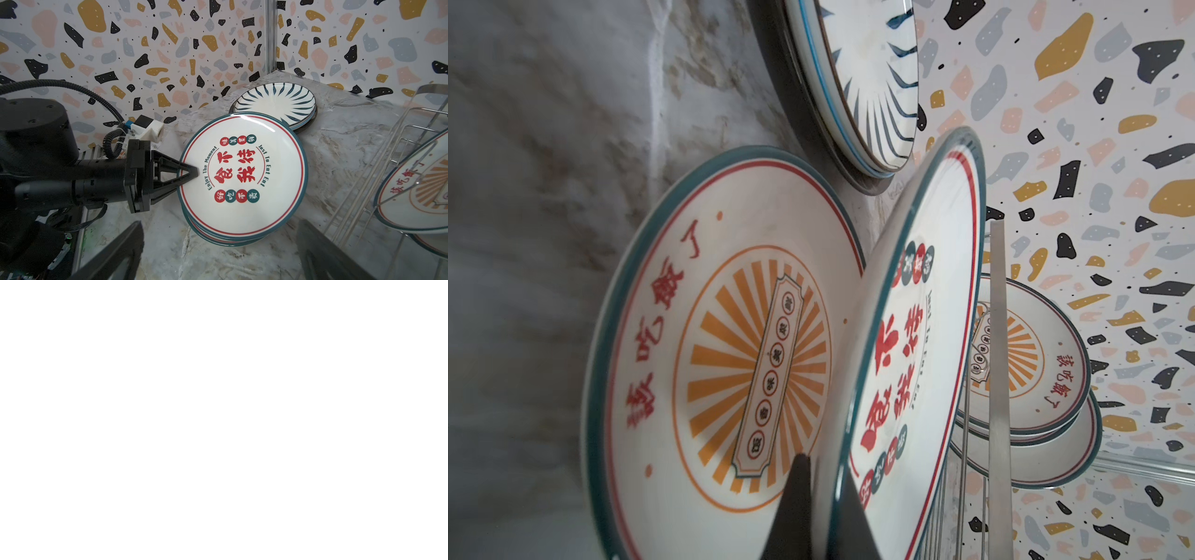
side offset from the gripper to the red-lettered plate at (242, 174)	Right: 38 millimeters
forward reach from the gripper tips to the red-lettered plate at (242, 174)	146 millimeters
